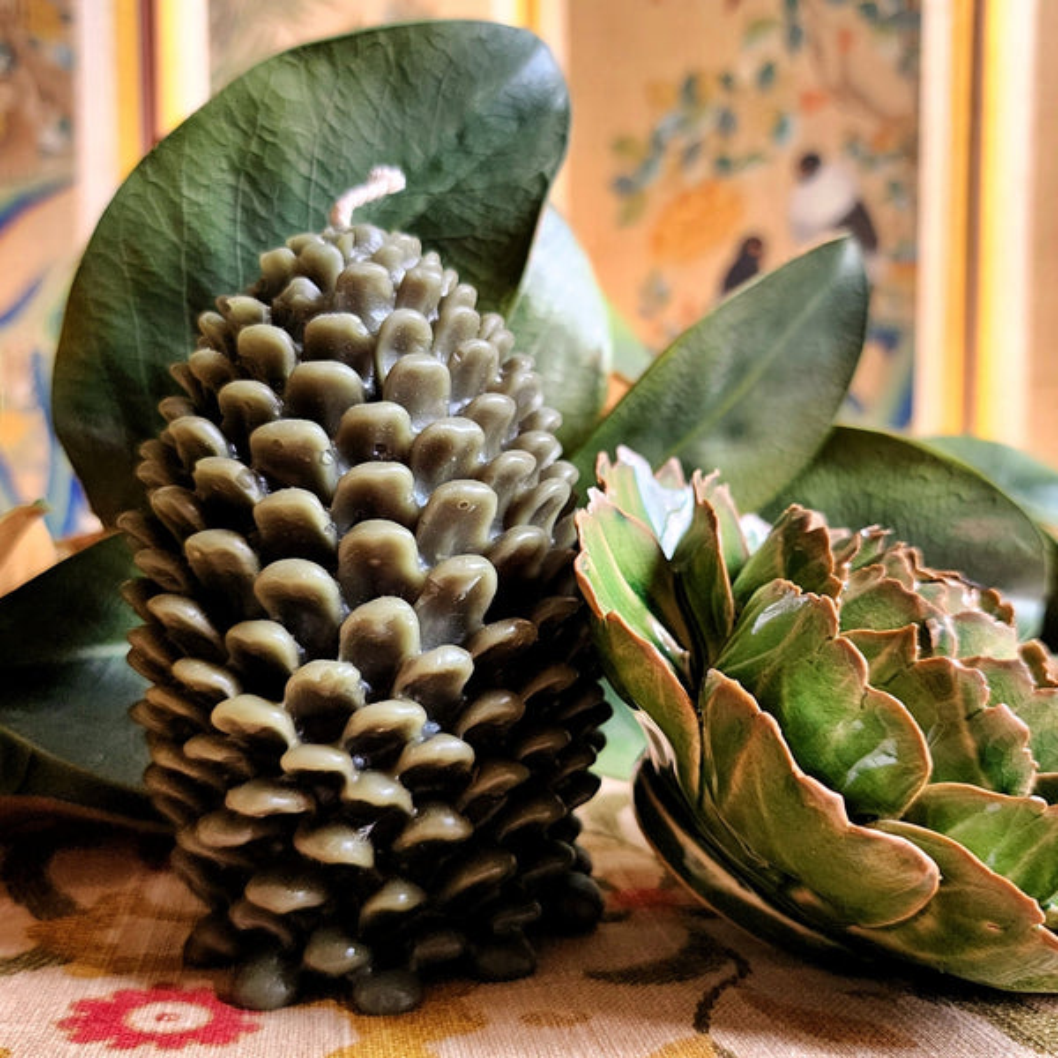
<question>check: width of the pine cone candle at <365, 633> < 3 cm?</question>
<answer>No</answer>
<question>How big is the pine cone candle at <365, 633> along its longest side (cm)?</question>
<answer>About 10.2 cm</answer>
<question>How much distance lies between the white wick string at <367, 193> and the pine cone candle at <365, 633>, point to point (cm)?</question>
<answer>About 8.2 cm</answer>
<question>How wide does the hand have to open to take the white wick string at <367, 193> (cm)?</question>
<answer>About 0.3 cm</answer>
